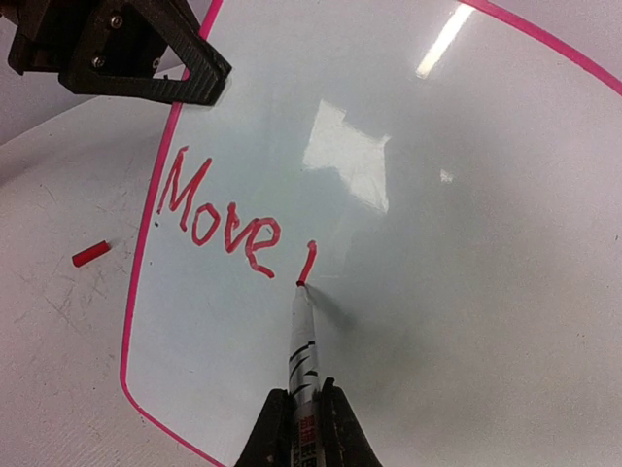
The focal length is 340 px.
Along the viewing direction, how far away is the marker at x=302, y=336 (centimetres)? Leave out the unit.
11.0

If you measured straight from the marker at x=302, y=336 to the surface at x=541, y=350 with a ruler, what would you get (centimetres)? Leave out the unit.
12.1

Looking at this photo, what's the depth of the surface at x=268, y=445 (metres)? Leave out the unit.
0.062

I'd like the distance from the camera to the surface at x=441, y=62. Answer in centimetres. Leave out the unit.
11.4

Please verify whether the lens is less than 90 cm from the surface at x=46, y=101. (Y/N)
Y.

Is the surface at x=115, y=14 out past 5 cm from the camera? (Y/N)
Y.

